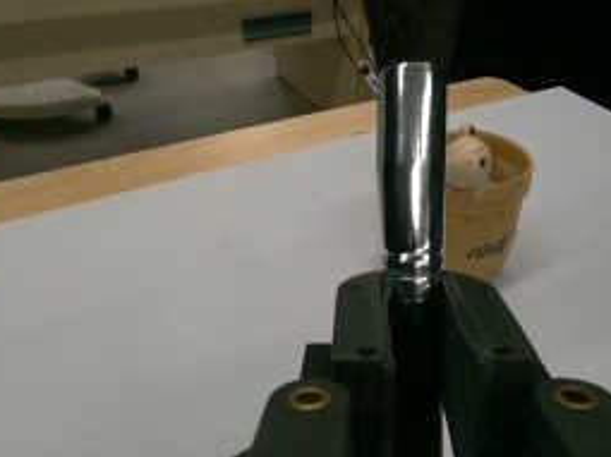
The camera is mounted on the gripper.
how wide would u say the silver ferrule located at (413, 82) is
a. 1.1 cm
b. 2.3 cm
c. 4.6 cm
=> a.
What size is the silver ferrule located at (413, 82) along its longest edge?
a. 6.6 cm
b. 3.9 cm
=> b.
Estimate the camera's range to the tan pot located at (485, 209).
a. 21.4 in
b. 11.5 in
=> b.
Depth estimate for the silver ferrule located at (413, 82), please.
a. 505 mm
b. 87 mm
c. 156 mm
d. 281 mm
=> b.
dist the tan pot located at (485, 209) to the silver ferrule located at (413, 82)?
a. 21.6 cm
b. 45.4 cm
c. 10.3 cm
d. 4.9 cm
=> a.
